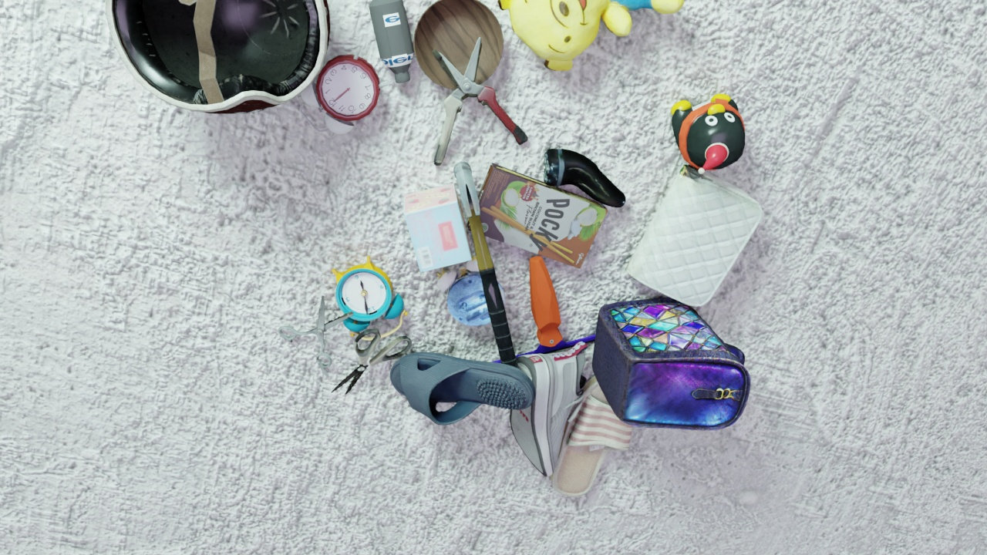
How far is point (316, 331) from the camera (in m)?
1.092
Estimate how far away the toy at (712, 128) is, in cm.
100.1
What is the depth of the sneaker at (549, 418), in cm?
118.4
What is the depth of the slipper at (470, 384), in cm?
107.8
